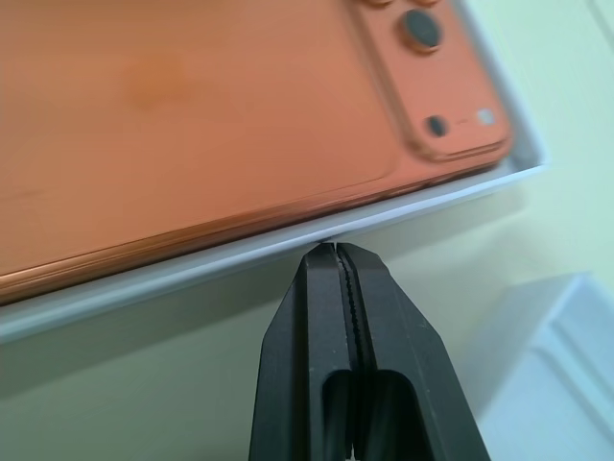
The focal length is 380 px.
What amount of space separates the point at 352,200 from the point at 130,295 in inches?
2.18

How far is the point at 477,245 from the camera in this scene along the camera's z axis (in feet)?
0.430

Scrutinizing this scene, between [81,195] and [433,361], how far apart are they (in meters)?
0.073

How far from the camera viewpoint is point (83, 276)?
7.2 cm

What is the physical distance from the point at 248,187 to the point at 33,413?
0.216 ft

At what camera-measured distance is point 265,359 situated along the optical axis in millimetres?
62

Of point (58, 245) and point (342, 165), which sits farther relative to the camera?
point (342, 165)

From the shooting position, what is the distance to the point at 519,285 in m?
0.129

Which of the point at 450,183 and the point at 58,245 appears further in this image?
the point at 450,183

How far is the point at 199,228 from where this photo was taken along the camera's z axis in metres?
0.081

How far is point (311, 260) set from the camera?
84mm

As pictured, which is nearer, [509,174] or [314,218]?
[314,218]

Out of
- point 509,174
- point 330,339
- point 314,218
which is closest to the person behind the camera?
point 330,339

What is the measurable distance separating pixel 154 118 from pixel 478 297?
0.109 meters

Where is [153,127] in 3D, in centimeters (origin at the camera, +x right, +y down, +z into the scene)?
(-3.4, -2.3, 8.6)

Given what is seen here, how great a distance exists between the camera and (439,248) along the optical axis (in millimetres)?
126

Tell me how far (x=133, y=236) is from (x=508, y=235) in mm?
125

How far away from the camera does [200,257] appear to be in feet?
0.266

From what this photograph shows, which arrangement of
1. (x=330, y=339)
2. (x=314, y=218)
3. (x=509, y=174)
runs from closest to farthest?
(x=330, y=339), (x=314, y=218), (x=509, y=174)

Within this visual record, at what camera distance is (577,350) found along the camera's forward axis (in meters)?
0.122

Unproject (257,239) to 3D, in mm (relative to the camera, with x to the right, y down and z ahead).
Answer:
(-10, 2, 86)

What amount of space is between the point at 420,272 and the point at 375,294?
0.055 meters

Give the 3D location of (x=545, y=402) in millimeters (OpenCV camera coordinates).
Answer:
(73, 52, 113)
